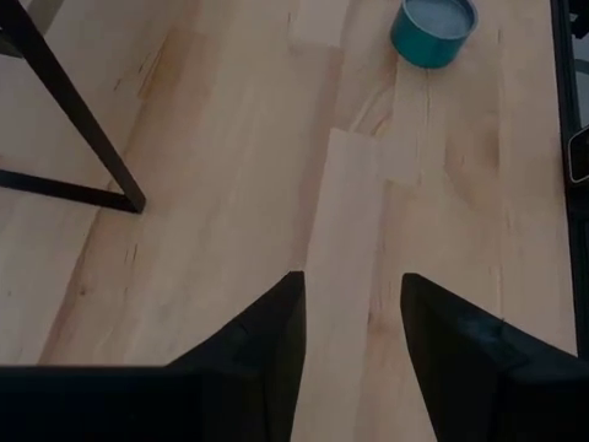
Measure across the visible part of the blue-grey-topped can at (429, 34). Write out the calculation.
Real size ≈ 6.2 cm
Opposite edges: (390, 34), (468, 34)
Apparent size = 468 − 390 = 78 px
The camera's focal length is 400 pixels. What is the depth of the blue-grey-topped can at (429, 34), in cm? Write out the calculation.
Distance = focal length × real size / apparent size = 400 × 6.2 / 78 = 31.8 cm
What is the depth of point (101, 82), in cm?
28.6
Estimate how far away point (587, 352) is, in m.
0.274
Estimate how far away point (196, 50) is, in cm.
30.9
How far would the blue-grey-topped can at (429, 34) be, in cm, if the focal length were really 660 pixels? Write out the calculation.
Distance = focal length × real size / apparent size = 660 × 6.2 / 78 = 52.5 cm
